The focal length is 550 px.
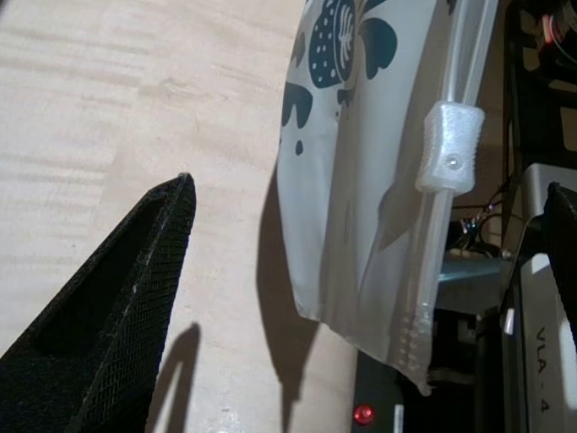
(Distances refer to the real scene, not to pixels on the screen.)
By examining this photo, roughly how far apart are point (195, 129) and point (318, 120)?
142 millimetres

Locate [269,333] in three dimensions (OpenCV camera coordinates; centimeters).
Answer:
(-0.8, 5.1, 24.1)

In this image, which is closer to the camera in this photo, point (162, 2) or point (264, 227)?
point (264, 227)

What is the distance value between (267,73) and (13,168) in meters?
0.133

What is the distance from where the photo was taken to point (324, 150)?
14.7 cm

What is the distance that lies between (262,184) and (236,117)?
4.1cm

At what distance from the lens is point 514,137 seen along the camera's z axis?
1.631 feet

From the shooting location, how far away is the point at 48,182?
0.255m

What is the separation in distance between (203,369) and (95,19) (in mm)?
193

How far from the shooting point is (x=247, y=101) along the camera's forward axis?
0.953 feet

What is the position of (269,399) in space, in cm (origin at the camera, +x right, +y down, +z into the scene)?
(-0.7, 7.6, 23.0)

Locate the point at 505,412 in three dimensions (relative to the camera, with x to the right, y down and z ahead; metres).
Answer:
(0.180, 0.162, 0.441)

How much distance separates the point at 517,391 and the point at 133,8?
0.386 metres

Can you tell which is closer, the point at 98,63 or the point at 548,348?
the point at 98,63

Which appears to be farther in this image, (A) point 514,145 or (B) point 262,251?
(A) point 514,145

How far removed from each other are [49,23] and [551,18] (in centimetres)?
46.0

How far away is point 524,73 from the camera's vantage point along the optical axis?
1.720ft

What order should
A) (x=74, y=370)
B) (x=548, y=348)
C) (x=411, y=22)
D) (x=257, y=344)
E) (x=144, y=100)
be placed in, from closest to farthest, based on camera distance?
(x=74, y=370), (x=411, y=22), (x=257, y=344), (x=144, y=100), (x=548, y=348)

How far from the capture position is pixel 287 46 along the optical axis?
12.21 inches

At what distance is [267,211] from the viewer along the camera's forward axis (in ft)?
0.872

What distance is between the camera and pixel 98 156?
26.4 cm

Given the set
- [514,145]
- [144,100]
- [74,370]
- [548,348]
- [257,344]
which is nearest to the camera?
[74,370]

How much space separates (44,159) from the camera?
0.260m
